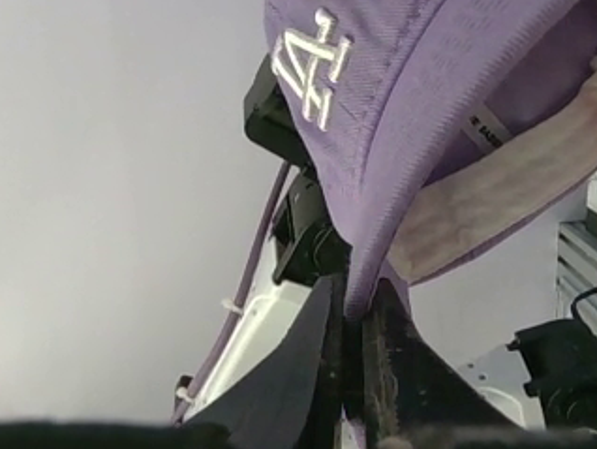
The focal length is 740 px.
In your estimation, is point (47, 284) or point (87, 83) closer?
point (87, 83)

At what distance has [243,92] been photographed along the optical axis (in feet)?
2.791

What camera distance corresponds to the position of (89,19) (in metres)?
0.819

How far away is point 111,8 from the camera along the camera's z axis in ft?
2.675

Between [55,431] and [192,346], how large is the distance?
0.933 metres

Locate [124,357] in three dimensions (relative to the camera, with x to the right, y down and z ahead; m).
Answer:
(-0.215, 0.165, 0.948)

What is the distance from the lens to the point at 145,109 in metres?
0.853

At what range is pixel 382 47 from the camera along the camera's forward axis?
0.596ft

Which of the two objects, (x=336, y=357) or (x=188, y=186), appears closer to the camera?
(x=336, y=357)

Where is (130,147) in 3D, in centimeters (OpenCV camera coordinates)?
(-19.3, -9.0, 86.6)

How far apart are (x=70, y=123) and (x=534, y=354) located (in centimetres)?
56.6

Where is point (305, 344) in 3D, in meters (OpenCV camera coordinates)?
(0.001, 0.016, 0.102)

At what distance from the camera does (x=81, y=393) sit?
962mm

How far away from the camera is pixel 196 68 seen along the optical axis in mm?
838

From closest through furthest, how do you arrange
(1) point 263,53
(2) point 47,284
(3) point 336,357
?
(3) point 336,357
(1) point 263,53
(2) point 47,284

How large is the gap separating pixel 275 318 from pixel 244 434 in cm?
42.6

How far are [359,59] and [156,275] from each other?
0.759 metres

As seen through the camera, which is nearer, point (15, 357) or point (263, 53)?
point (263, 53)

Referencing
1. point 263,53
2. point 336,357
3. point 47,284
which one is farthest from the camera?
point 47,284

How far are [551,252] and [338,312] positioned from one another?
0.862 m

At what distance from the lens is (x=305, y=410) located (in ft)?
0.261

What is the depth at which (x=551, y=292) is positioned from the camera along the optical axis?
935 millimetres

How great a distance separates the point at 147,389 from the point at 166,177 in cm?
28.0
